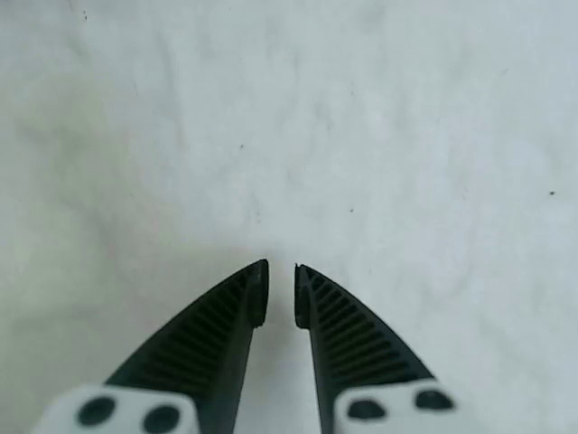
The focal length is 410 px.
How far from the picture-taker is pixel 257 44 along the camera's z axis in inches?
7.01

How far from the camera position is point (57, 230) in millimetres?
167

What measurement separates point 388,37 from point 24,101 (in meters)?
0.159

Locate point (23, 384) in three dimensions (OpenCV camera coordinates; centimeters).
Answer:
(-10.9, 6.7, 16.1)

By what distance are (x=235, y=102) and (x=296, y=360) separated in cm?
11.3

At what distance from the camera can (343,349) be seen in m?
0.096

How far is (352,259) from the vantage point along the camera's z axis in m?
0.177

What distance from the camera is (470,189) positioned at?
0.187 m

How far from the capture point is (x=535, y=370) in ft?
0.600

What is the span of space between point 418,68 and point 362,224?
0.076 metres

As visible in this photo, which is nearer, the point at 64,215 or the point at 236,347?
the point at 236,347

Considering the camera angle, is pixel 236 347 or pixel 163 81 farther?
pixel 163 81

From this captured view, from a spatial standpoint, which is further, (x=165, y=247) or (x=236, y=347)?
(x=165, y=247)

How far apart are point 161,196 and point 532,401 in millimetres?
187

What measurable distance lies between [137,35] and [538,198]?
19.3 centimetres

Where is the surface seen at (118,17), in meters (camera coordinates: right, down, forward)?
(-0.077, -0.086, 0.175)

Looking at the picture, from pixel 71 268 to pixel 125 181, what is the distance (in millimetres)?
41

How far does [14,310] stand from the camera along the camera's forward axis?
0.163 m

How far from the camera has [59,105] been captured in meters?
0.171

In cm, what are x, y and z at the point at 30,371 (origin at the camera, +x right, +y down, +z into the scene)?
(-10.6, 6.1, 16.2)

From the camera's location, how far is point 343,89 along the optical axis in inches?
7.05
